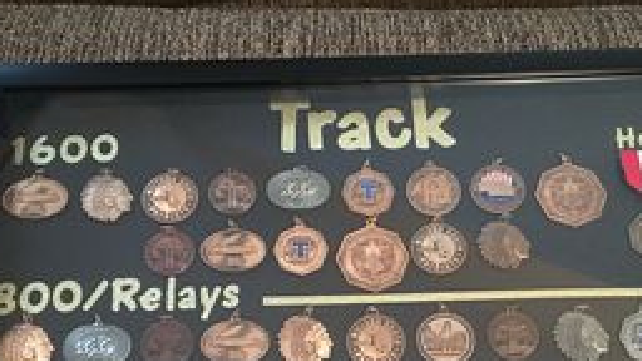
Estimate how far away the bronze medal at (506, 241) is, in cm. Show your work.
Edge pixels: (476, 243), (530, 243)
Real span ≈ 3.5 cm
Span in pixels = 530 − 476 = 54 px
Focal length ≈ 1140 px
Depth = focal length × real span ÷ span in pixels = 1140 × 3.5 ÷ 54 = 73.9 cm
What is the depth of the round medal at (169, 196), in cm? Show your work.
Edge pixels: (140, 196), (199, 196)
Real span ≈ 3.9 cm
Span in pixels = 199 − 140 = 59 px
Depth = focal length × real span ÷ span in pixels = 1140 × 3.9 ÷ 59 = 75.4 cm
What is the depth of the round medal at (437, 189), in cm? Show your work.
Edge pixels: (405, 189), (461, 189)
Real span ≈ 3.8 cm
Span in pixels = 461 − 405 = 56 px
Depth = focal length × real span ÷ span in pixels = 1140 × 3.8 ÷ 56 = 77.4 cm
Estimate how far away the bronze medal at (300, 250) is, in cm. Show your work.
Edge pixels: (278, 235), (323, 264)
Real span ≈ 3.5 cm
Span in pixels = √((323 − 278)² + (264 − 235)²) = 54 px
Depth = focal length × real span ÷ span in pixels = 1140 × 3.5 ÷ 54 = 73.9 cm
